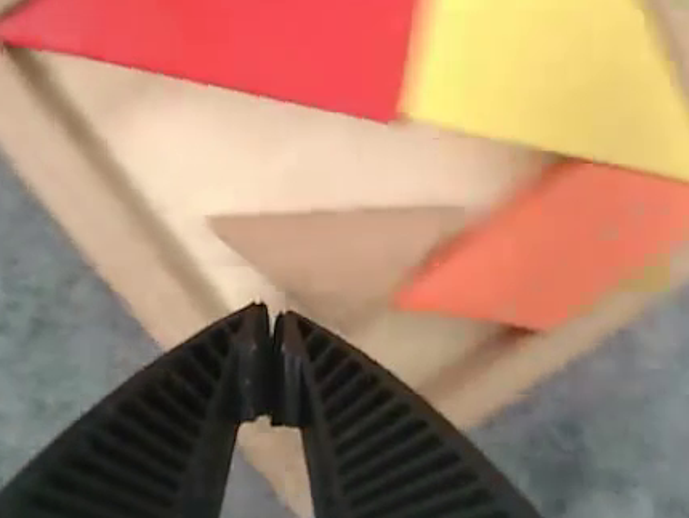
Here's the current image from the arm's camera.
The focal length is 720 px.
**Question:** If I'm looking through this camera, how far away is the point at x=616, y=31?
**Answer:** The point at x=616, y=31 sits 146 millimeters from the camera.

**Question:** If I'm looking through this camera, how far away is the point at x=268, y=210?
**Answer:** The point at x=268, y=210 sits 147 millimeters from the camera.

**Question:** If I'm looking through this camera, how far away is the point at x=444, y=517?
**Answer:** The point at x=444, y=517 sits 87 millimeters from the camera.

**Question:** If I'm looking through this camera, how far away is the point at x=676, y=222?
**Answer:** The point at x=676, y=222 sits 162 millimeters from the camera.

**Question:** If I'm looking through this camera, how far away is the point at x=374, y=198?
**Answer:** The point at x=374, y=198 sits 151 millimeters from the camera.

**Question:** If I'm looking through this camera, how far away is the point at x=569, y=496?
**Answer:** The point at x=569, y=496 sits 180 millimeters from the camera.

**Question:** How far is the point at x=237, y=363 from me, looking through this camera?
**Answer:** The camera sees the point at x=237, y=363 at a depth of 117 millimeters.

